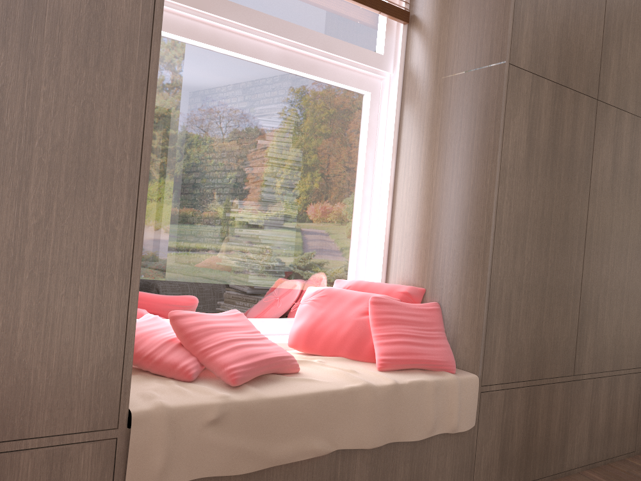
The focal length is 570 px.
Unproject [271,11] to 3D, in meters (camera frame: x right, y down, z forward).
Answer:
(-0.21, -0.97, 2.42)

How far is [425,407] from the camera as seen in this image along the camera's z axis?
6.90 ft

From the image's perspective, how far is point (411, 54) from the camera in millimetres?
2755

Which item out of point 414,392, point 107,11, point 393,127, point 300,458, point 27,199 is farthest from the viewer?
point 393,127

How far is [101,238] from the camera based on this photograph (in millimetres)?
1419

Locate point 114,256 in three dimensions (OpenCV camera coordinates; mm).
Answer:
(-523, 41, 1438)

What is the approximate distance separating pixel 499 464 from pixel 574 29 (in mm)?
1945

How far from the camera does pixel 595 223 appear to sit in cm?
275

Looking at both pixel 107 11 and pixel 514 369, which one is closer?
pixel 107 11

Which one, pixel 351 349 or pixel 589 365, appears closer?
pixel 351 349

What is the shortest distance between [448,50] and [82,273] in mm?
1891

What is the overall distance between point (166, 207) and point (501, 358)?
151cm

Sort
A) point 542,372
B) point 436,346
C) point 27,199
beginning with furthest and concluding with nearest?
point 542,372 → point 436,346 → point 27,199

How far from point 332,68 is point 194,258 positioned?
1100 mm

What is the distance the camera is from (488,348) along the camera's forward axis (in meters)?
2.33

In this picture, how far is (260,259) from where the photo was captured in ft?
8.24

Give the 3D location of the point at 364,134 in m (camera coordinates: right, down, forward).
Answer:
(0.22, -0.52, 2.82)

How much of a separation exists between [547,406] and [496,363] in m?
0.46

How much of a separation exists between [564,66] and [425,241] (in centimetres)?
99

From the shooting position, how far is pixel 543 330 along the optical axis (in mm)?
2547

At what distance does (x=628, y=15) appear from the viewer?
112 inches

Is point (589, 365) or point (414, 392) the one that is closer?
point (414, 392)

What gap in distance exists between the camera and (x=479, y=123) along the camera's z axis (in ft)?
7.83
